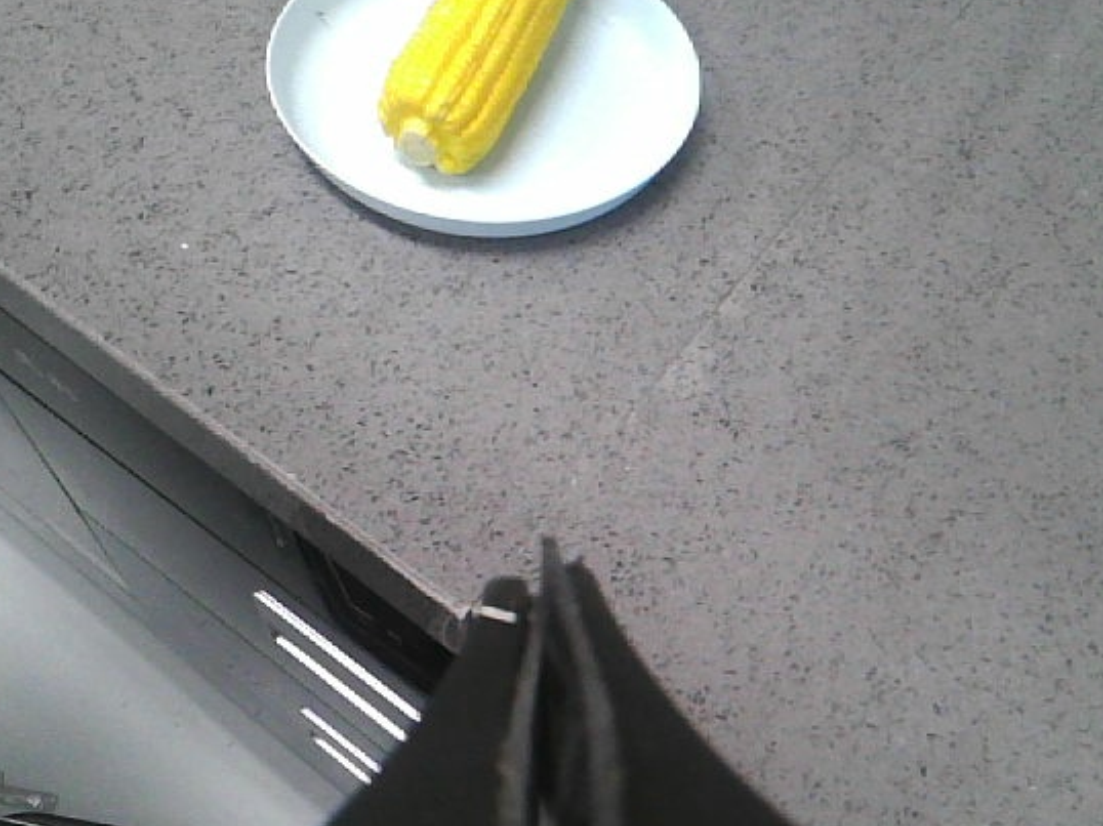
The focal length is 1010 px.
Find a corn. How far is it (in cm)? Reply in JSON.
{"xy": [458, 80], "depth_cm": 38.3}
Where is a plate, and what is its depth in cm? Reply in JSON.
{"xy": [603, 117], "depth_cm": 44.2}
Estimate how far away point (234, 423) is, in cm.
34.6
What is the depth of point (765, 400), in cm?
37.0
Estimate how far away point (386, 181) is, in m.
0.409
